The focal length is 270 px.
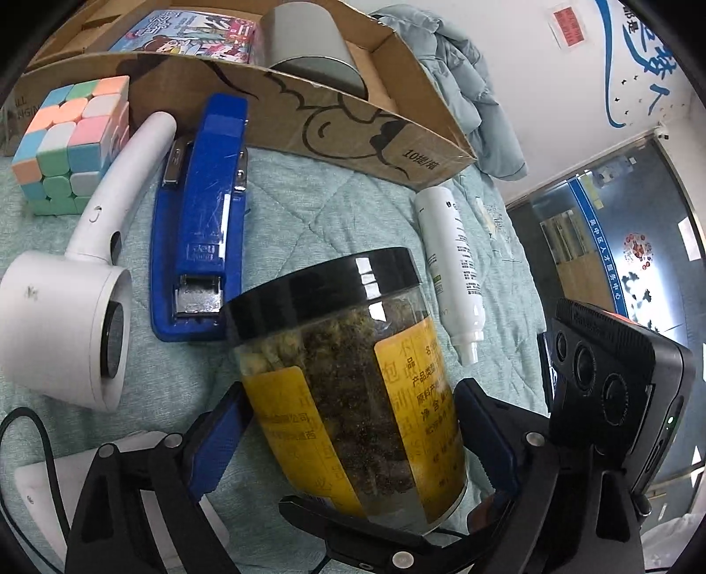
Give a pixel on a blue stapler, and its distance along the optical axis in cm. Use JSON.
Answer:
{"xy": [203, 207], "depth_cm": 11.5}

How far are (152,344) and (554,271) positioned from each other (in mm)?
2814

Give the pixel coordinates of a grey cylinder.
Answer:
(308, 44)

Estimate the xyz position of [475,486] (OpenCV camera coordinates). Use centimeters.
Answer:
(13.7, 19.8, 22.9)

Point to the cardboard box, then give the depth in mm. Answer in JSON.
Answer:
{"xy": [308, 115], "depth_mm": 166}

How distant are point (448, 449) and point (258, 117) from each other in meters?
0.229

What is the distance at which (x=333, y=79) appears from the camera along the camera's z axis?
144 mm

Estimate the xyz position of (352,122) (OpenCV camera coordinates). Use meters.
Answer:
(0.001, -0.147, 0.183)

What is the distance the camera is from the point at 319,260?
0.635 ft

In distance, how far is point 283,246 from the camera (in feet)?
0.577

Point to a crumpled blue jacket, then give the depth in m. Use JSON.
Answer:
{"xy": [467, 84], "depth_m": 0.400}

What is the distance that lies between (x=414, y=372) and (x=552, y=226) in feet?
9.242

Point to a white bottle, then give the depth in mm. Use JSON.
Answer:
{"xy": [454, 264], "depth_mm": 262}

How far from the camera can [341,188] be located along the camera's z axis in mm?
224

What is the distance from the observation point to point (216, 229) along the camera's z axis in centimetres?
11.9

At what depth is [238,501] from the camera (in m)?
0.112

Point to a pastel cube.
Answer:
(71,141)

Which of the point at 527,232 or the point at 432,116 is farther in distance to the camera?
the point at 527,232

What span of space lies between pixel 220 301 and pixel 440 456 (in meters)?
0.125

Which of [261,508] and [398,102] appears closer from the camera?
[261,508]

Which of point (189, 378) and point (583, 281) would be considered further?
point (583, 281)

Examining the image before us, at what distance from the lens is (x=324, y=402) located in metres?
0.082

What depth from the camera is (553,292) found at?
2072 millimetres
